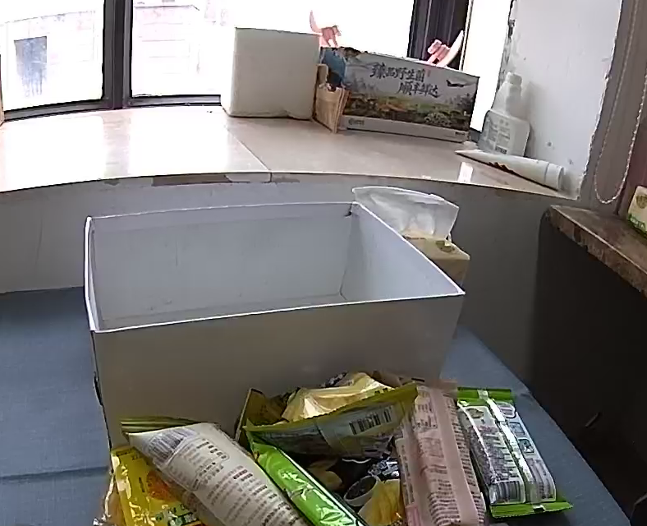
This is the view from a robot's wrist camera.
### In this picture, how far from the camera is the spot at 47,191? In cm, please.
51.2 centimetres

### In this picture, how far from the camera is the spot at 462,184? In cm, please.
72.0 centimetres

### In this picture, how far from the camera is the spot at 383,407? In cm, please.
29.9 centimetres

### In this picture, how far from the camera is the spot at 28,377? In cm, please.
40.4 centimetres

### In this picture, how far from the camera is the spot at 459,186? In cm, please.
71.8 centimetres

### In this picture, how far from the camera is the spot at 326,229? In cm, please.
56.3 centimetres

